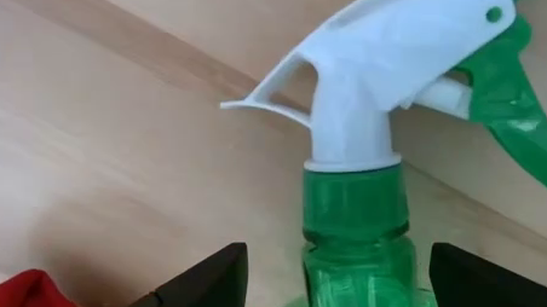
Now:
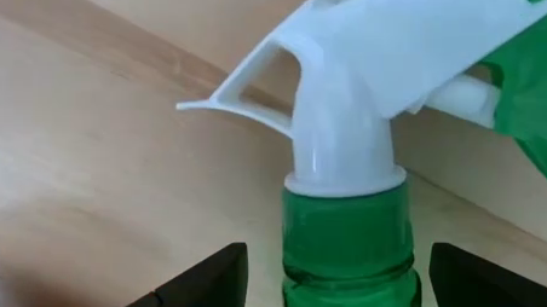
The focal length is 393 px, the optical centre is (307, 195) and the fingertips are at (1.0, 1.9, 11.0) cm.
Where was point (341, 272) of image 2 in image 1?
[348, 232]
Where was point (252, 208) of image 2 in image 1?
[278, 195]
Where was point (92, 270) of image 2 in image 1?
[134, 253]
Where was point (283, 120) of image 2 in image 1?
[304, 116]
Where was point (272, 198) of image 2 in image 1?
[295, 181]
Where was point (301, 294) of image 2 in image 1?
[317, 254]
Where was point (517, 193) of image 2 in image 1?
[495, 182]
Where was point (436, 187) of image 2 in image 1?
[430, 179]
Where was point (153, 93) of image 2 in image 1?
[199, 99]
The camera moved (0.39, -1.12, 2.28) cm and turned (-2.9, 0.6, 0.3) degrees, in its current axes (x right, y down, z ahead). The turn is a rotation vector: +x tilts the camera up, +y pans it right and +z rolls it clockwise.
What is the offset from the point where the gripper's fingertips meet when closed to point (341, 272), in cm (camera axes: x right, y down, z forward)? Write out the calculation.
Match in image 1: (348, 232)
Lens distortion: small
With the camera's turn undone = (348, 232) rotated by (2.9, -0.6, -0.3) degrees = (344, 212)
Parallax in y = 212 - 272 = -60 px
Pixels from centre = 212 - 195 = 17 px
Depth = (focal length × move down - pixels from centre × move ahead) / parallax = (393 × (-1.12) - 17 × 2.28) / (-60) = (-440.16 - 38.76) / (-60) = -478.92 / (-60) = 8.0 cm
Right of the camera = (x - centre x) × depth / focal length = (341 - 307) × 8.0 / 393 = 0.7 cm
Down from the camera = (y - centre y) × depth / focal length = (272 - 195) × 8.0 / 393 = 1.6 cm
Offset = (right, down, depth) - fingertips = (0.7, 1.6, 8.0) - (1.0, 1.9, 11.0) = (-0.3, -0.3, -3.0) cm
Is that point where the fingertips would close? maybe
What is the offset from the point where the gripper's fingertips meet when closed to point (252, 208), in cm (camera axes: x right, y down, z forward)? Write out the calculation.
Match in image 1: (278, 195)
Lens distortion: small
With the camera's turn undone = (278, 195) rotated by (2.9, -0.6, -0.3) degrees = (274, 175)
Parallax in y = 175 - 208 = -33 px
Pixels from centre = 175 - 195 = -20 px
Depth = (focal length × move down - pixels from centre × move ahead) / parallax = (393 × (-1.12) - (-20) × 2.28) / (-33) = (-440.16 - (-45.6)) / (-33) = -394.56 / (-33) = 12.0 cm
Right of the camera = (x - centre x) × depth / focal length = (252 - 307) × 12.0 / 393 = -1.7 cm
Down from the camera = (y - centre y) × depth / focal length = (208 - 195) × 12.0 / 393 = 0.4 cm
Offset = (right, down, depth) - fingertips = (-1.7, 0.4, 12.0) - (1.0, 1.9, 11.0) = (-2.7, -1.5, 1.0) cm
Is that point where the fingertips would close? maybe
